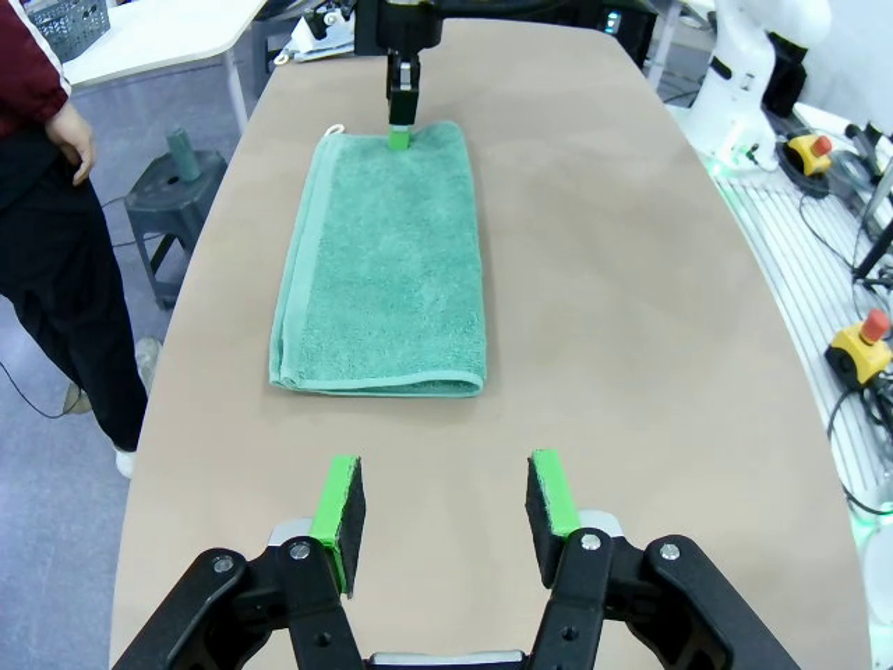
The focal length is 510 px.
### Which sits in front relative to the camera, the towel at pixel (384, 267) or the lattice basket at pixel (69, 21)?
The nearer one is the towel.

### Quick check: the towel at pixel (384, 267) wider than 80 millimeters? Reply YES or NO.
YES

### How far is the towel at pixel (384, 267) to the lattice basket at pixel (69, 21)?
Close to 111.6 centimeters.

